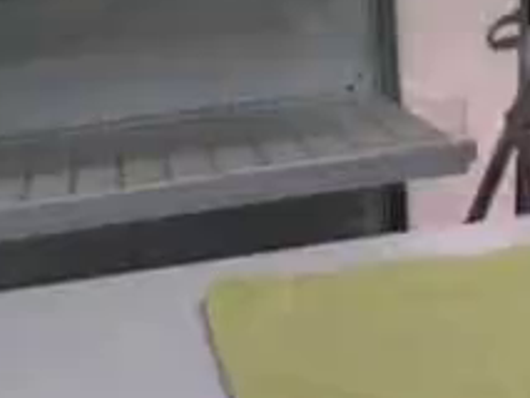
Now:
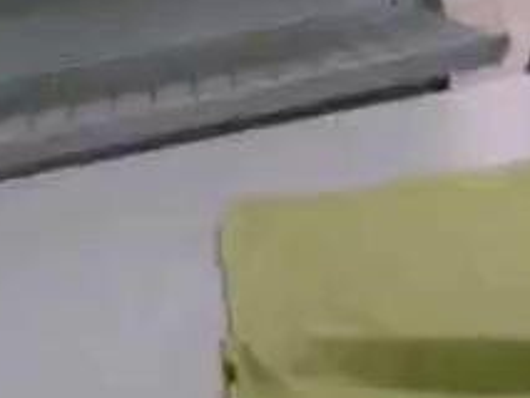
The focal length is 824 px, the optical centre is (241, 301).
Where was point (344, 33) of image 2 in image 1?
[295, 121]
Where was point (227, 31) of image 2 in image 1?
[167, 107]
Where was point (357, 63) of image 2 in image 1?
[308, 160]
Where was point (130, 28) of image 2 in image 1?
[58, 98]
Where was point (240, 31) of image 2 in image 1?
[181, 108]
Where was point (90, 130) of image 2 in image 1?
out of view
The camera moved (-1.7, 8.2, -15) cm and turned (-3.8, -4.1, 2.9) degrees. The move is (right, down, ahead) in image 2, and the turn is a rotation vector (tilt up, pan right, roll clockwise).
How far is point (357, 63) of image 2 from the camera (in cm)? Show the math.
Same point in image 1: (308, 160)
Lens distortion: small
Corrected for the turn = (308, 160) rotated by (3.8, 4.1, -2.9) degrees = (360, 97)
Parallax in y = 97 - 63 = 34 px
Pixels from centre = 97 - 301 = -204 px
Depth = (focal length * move down - pixels from centre * move ahead) / parallax = (824 * 8.2 - (-204) * (-15)) / 34 = (6756.8 - 3060) / 34 = 3696.8 / 34 = 108.7 cm
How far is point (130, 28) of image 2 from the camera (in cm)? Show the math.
Same point in image 1: (58, 98)
Lens distortion: small
Corrected for the turn = (58, 98) rotated by (3.8, 4.1, -2.9) degrees = (105, 50)
Parallax in x = 105 - 130 = -25 px
Pixels from centre = 105 - 241 = -136 px
Depth = (focal length * move right - pixels from centre * move ahead) / parallax = (824 * (-1.7) - (-136) * (-15)) / (-25) = (-1400.8 - 2040) / (-25) = -3440.8 / (-25) = 137.6 cm
